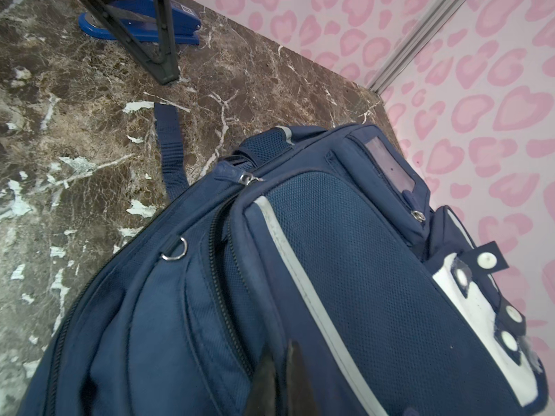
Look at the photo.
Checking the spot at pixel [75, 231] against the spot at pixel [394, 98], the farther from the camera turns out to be the spot at pixel [394, 98].
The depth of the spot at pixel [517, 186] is 391 mm.
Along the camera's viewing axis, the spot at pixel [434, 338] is 152 mm out.
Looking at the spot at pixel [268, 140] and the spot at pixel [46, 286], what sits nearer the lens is the spot at pixel [46, 286].
